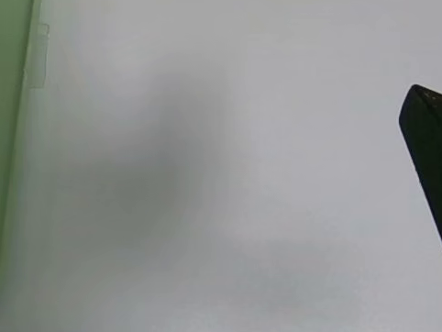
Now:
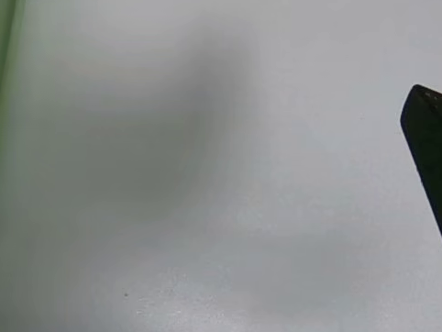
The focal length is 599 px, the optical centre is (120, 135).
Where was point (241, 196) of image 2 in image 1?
[221, 255]
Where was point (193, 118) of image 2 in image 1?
[175, 190]
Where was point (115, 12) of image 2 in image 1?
[103, 104]
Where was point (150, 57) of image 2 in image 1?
[135, 139]
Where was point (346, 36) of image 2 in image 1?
[303, 110]
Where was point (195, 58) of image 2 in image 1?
[174, 138]
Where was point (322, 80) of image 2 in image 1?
[285, 149]
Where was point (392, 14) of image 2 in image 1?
[342, 89]
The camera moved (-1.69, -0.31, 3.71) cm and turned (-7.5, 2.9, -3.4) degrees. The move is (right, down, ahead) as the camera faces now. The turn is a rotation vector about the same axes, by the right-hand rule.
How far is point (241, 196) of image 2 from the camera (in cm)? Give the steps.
Match in image 1: (221, 255)
Lens distortion: small
Corrected for the turn = (221, 255) rotated by (7.5, -2.9, 3.4) degrees = (184, 179)
Parallax in x = 184 - 241 = -57 px
Pixels from centre = 184 - 120 = 64 px
Depth = (focal length * move right - pixels from centre * move ahead) / parallax = (599 * (-1.69) - 64 * 3.71) / (-57) = (-1012.31 - 237.44) / (-57) = -1249.75 / (-57) = 21.9 cm
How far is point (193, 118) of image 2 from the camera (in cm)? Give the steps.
Match in image 1: (175, 190)
Lens distortion: small
Corrected for the turn = (175, 190) rotated by (7.5, -2.9, 3.4) degrees = (143, 114)
Parallax in x = 143 - 193 = -50 px
Pixels from centre = 143 - 120 = 23 px
Depth = (focal length * move right - pixels from centre * move ahead) / parallax = (599 * (-1.69) - 23 * 3.71) / (-50) = (-1012.31 - 85.33) / (-50) = -1097.64 / (-50) = 22.0 cm
